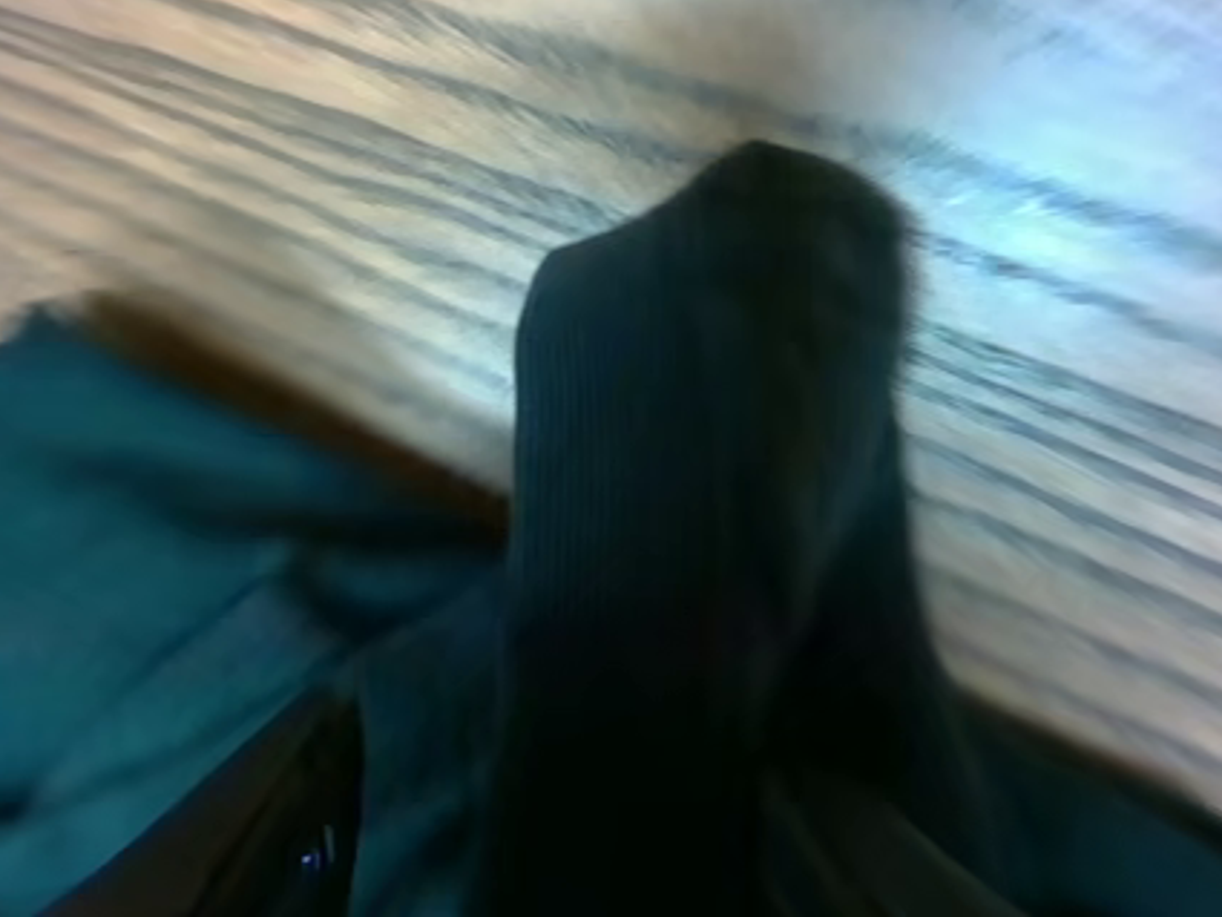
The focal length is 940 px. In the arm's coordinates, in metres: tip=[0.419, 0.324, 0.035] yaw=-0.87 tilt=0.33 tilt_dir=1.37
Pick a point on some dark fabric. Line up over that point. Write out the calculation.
Dark fabric: pixel (674, 731)
Where the gripper would land: (554, 672)
Error right in the image ≈ 0.015 m
Error up in the image ≈ -0.006 m
Image right, in the arm's axes = (cos(yaw), sin(yaw)) = (cos(-0.87), sin(-0.87)) = (0.645, -0.764)
Image up, in the arm's axes = (-sin(yaw), cos(yaw)) = (0.764, 0.645)
Move = error right × image right + error up × image up = 0.015 × (0.645, -0.764) + (-0.006) × (0.764, 0.645) = (0.005, -0.015) m
Goal = tip + move = (0.419, 0.324) + (0.005, -0.015) = (0.424, 0.309) m
Distance to move = √(0.005² + (-0.015)²) = 0.016 m
Lined up already (within 0.02 m)? 0.016 < 0.02, so yes
